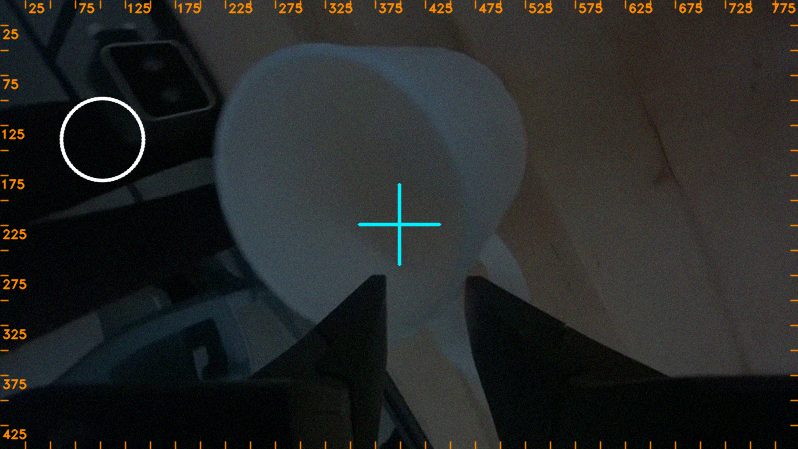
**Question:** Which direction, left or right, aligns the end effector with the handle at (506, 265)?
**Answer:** Right

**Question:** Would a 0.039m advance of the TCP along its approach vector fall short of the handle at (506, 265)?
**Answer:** Yes

